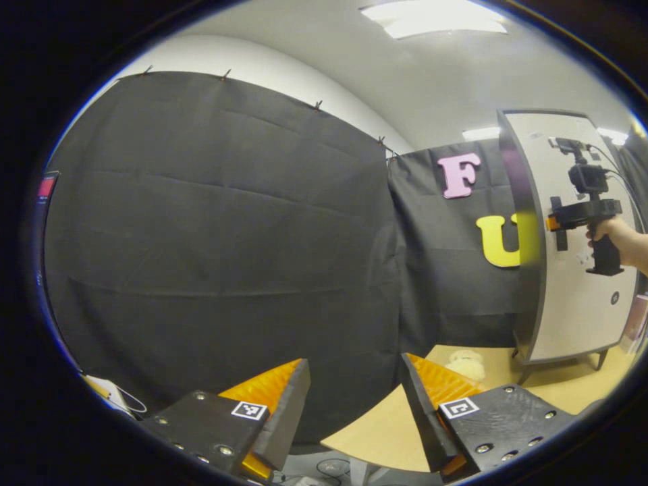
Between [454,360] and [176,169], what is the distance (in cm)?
114.3

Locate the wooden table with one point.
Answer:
(391, 425)

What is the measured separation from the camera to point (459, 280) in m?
0.960

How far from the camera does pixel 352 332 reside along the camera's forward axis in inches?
37.17

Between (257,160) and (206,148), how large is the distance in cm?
20.9

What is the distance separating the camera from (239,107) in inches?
26.90

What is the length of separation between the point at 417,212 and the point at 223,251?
1.081m

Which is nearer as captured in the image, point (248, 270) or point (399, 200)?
point (248, 270)

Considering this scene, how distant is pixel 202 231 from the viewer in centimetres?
59.2

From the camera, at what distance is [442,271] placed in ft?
3.383

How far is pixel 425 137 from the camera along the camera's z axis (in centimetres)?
261.0

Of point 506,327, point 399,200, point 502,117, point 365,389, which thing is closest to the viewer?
point 502,117

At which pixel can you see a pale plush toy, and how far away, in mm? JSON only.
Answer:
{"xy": [466, 364], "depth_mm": 461}

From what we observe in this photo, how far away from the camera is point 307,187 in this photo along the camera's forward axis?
0.899m

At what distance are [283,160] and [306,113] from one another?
0.401 metres

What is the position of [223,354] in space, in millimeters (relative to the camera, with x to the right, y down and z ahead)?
(-342, 403, 562)

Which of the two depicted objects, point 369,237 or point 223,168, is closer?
point 223,168

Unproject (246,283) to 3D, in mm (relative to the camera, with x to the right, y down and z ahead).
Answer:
(-260, 150, 669)

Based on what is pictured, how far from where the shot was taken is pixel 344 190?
1056 mm
